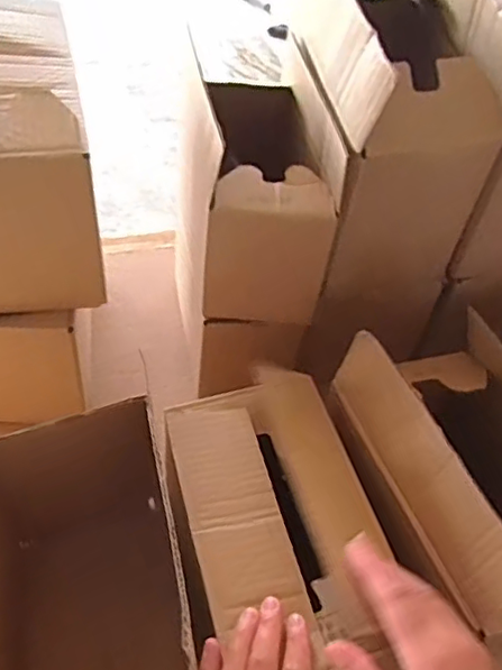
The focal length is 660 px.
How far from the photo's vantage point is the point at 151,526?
1.760ft

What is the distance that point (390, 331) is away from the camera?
0.705 m

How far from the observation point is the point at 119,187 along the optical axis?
239.0cm

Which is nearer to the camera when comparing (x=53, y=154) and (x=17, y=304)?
(x=53, y=154)

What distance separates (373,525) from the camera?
0.454 metres

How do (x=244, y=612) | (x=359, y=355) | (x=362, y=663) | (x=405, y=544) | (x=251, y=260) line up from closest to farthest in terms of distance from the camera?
1. (x=362, y=663)
2. (x=244, y=612)
3. (x=405, y=544)
4. (x=359, y=355)
5. (x=251, y=260)

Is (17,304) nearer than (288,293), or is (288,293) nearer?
(17,304)

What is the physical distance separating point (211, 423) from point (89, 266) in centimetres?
16.7

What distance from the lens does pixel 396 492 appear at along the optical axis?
488mm

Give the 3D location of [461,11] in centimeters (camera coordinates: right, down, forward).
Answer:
(18.1, -27.8, 60.6)

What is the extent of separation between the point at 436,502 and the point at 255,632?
151mm

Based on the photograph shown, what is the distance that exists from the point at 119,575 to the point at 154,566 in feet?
0.113

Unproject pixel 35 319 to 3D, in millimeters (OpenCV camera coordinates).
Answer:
(-190, -13, 579)

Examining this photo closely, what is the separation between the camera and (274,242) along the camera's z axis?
22.52 inches

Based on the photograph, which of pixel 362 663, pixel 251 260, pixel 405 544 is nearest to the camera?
pixel 362 663

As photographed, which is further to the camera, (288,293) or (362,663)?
(288,293)

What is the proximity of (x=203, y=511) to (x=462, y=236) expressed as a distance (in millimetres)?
356

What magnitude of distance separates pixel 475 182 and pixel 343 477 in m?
0.283

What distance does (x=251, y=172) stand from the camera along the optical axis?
0.564 metres

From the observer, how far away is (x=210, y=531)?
45.4 centimetres

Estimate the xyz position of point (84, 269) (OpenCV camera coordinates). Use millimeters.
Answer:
(-139, -54, 554)

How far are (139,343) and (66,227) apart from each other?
11.10 inches

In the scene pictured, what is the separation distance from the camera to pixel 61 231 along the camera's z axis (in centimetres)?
51.9
